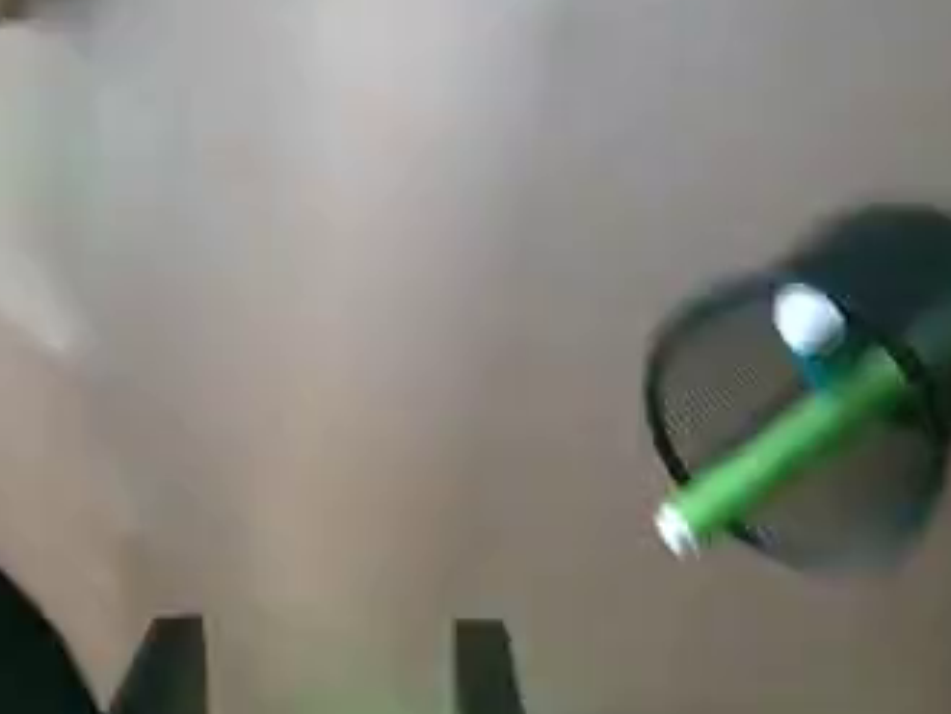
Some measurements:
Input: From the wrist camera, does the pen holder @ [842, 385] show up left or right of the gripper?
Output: right
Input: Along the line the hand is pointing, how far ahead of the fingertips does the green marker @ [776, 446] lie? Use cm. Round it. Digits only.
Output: 16
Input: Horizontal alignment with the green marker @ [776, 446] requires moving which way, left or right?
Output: right
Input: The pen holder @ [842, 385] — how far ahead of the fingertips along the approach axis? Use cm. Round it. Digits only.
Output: 15
